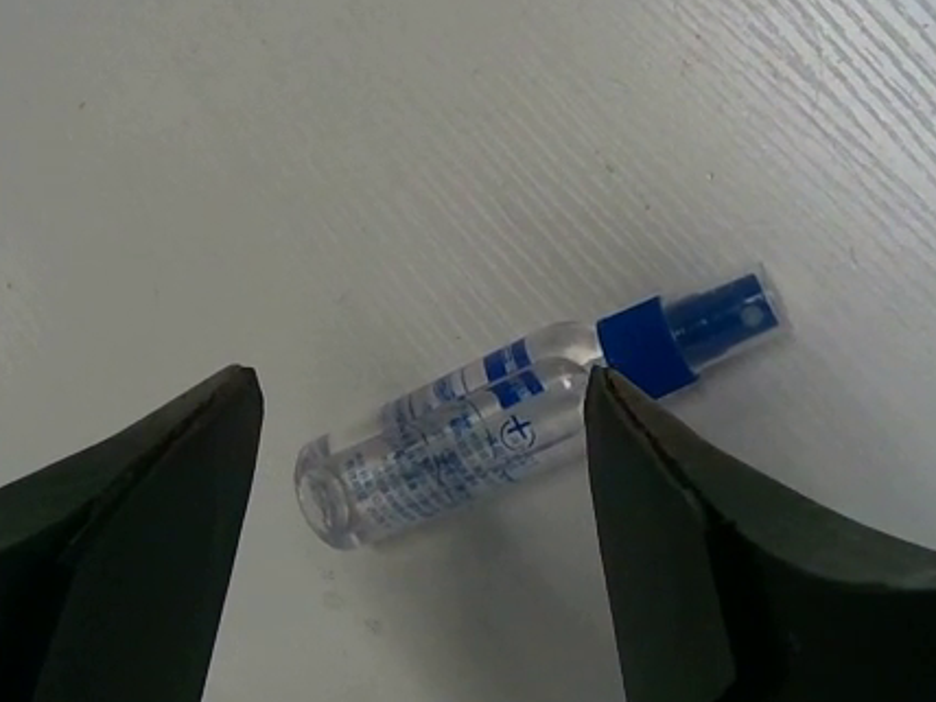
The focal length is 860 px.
Euclidean distance to the blue cap at x=659, y=344 from fingertips:
3in.
